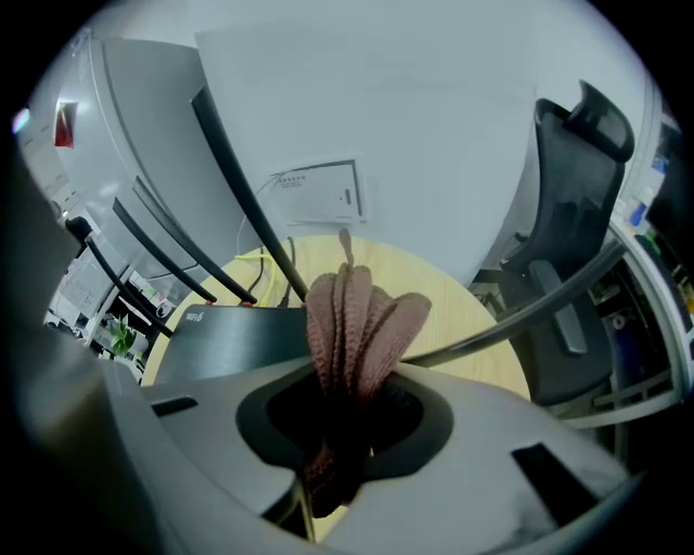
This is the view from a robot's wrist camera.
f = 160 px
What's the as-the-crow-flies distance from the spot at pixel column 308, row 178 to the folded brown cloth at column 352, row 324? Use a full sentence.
The direct distance between the spot at pixel column 308, row 178 and the folded brown cloth at column 352, row 324 works out to 51.0 cm.
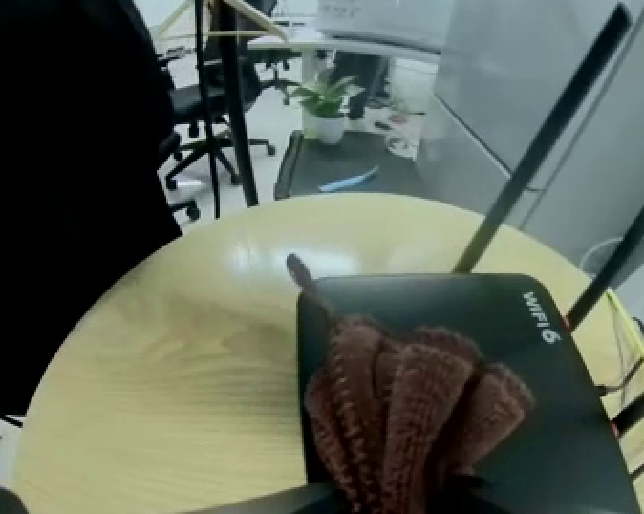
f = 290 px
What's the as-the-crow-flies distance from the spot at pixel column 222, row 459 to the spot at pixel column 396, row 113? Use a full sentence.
The direct distance between the spot at pixel column 222, row 459 and the spot at pixel column 396, row 113 works out to 276.1 cm.
